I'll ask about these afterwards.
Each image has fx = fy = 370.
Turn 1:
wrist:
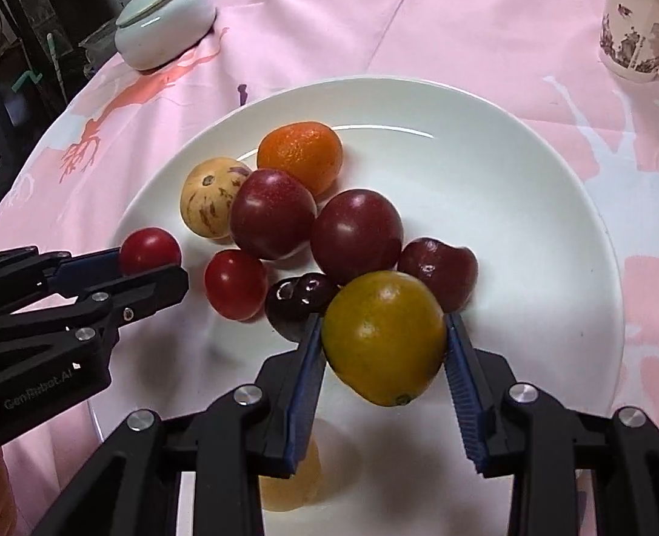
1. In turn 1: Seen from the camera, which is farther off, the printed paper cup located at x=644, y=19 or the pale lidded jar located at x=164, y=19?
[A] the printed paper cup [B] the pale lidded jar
B
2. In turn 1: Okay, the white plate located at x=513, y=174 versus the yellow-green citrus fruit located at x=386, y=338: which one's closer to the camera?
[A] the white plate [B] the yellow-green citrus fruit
B
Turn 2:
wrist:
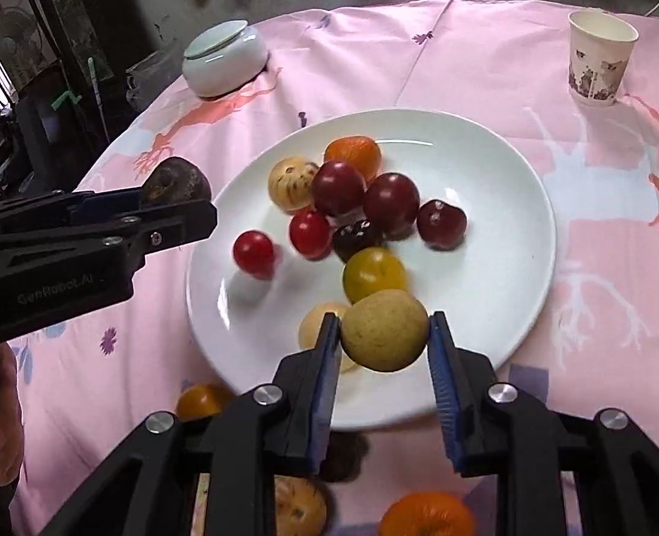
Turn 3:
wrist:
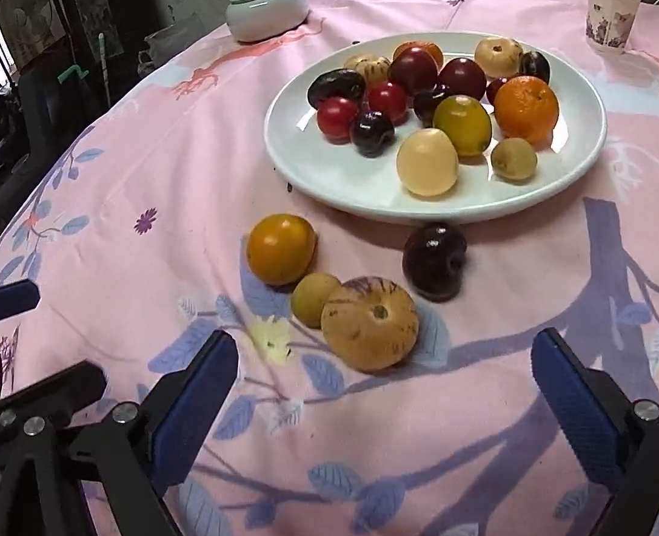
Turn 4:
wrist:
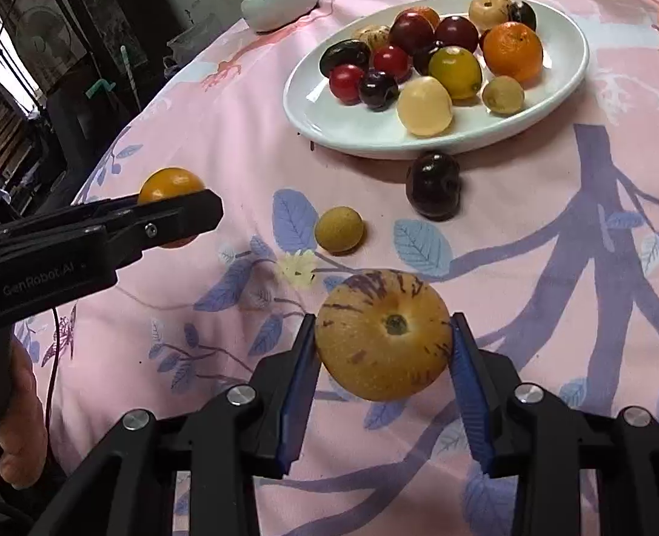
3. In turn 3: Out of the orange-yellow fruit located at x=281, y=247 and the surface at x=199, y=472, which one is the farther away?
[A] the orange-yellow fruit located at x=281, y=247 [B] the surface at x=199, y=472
A
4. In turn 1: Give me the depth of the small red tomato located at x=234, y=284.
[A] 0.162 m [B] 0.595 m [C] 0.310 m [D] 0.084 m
A
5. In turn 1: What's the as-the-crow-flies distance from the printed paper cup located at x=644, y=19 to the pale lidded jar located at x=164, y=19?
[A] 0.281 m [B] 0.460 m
B
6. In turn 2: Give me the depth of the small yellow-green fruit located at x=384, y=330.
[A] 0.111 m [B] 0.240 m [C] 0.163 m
A
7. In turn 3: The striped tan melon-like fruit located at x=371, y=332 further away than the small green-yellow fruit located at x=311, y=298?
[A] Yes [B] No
B
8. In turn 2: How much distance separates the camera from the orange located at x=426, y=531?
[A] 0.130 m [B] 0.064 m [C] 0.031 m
A
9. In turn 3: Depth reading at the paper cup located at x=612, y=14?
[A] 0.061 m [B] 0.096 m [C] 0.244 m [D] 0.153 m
C
